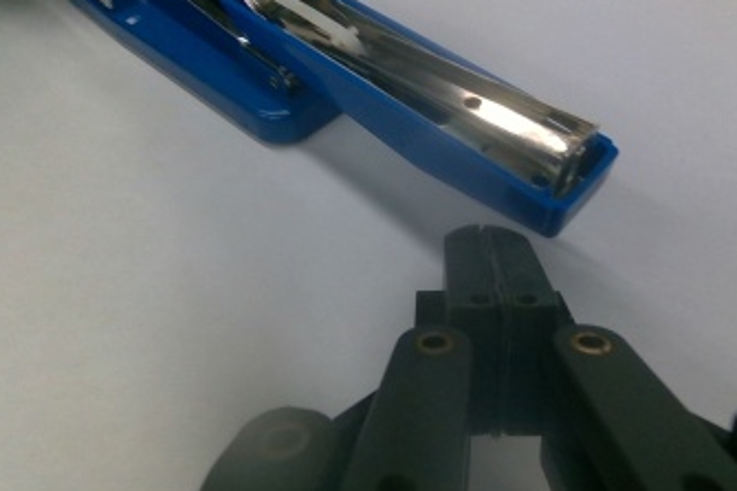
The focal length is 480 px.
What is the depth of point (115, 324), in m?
0.112
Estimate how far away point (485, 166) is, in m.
0.101
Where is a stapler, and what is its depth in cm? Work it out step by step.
Location: (276, 47)
Edge pixels: (298, 139), (368, 7)
Apparent span = √((368 - 298)² + (139 - 7)²) = 149 px
True span ≈ 4.3 cm
Depth = focal length · true span / apparent span = 480 · 4.3 / 149 = 13.9 cm
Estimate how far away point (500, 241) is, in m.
0.099
